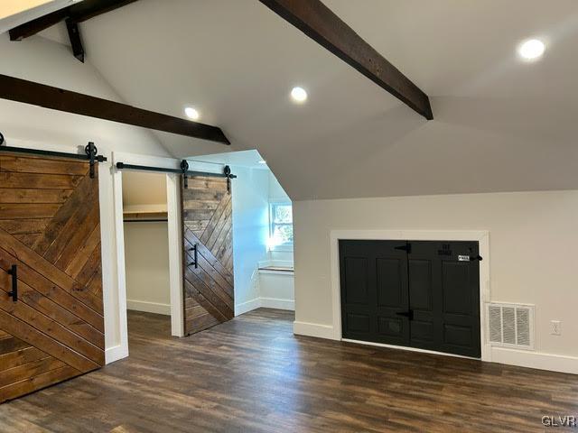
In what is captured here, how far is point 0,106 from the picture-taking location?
3.67 metres

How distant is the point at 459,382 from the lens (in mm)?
3768

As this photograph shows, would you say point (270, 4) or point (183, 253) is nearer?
point (270, 4)

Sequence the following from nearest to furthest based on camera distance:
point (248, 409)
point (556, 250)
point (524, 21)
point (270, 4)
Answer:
point (270, 4) < point (524, 21) < point (248, 409) < point (556, 250)

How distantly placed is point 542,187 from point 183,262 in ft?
13.2

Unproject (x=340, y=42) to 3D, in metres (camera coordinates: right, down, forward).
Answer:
(0.27, -0.92, 2.26)

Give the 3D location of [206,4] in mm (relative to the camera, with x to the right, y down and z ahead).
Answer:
(-629, -1620, 3252)

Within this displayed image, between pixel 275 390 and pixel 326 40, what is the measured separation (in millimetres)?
2878

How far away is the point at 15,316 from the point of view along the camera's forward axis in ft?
12.1

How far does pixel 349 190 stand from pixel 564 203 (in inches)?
82.2

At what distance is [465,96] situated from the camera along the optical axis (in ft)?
11.1

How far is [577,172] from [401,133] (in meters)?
1.52

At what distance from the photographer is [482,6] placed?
8.71ft

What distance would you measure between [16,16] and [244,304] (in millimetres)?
5432

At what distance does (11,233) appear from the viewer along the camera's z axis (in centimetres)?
367

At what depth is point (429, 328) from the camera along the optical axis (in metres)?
4.61

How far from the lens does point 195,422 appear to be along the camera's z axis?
3.18 metres

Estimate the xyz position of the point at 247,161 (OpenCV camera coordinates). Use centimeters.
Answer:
(-60, -80, 615)

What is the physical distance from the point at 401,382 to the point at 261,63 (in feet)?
10.0

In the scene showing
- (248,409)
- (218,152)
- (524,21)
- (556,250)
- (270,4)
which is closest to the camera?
(270,4)

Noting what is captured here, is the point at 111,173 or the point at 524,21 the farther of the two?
the point at 111,173

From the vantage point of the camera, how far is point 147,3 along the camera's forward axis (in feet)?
11.3

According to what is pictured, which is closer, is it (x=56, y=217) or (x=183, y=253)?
(x=56, y=217)
